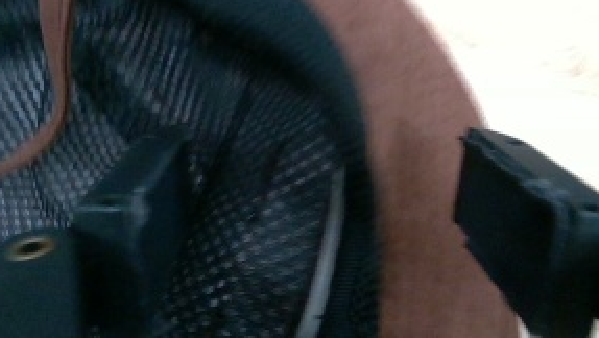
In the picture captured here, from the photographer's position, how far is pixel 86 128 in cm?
12.6

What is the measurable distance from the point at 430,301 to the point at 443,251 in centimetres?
1.1

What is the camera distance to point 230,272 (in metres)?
0.11

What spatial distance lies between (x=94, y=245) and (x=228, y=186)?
0.196 ft

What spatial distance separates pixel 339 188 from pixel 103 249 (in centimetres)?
7.0

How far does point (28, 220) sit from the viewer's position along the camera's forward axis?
0.11m

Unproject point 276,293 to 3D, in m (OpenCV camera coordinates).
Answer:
(-0.006, 0.030, 0.113)

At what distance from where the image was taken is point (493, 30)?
19.2cm

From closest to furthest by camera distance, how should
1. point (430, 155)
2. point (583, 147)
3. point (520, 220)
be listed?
point (520, 220), point (430, 155), point (583, 147)

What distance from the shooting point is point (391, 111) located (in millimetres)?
115

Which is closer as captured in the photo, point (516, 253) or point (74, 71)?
point (516, 253)

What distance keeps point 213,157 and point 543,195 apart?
84 mm

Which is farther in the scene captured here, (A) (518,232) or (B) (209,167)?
(B) (209,167)

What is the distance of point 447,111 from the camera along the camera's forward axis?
0.11 meters

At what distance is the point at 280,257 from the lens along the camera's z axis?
4.60 inches

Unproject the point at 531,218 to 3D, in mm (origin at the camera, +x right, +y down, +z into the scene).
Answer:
(37, 8, 75)

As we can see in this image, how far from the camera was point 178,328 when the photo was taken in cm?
10.5
